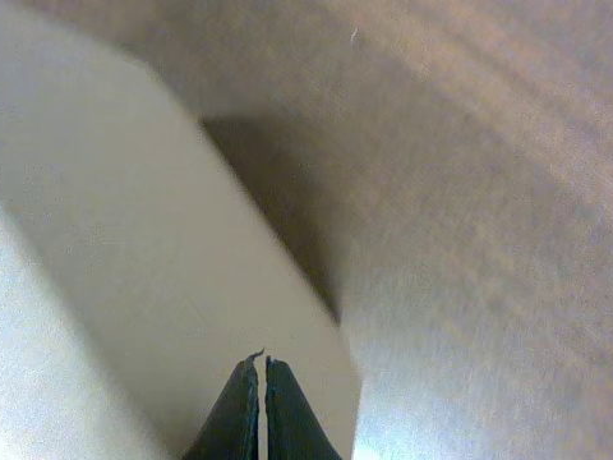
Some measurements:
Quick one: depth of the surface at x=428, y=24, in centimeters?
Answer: Somewhere near 31.2 cm.
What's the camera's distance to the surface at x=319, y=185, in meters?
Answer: Approximately 0.311 m.
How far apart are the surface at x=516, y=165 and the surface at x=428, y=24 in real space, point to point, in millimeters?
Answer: approx 121 mm
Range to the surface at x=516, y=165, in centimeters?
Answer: The camera is 31.2 cm from the surface at x=516, y=165.
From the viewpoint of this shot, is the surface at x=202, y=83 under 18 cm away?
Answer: No.
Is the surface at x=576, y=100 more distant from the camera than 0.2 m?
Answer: Yes.
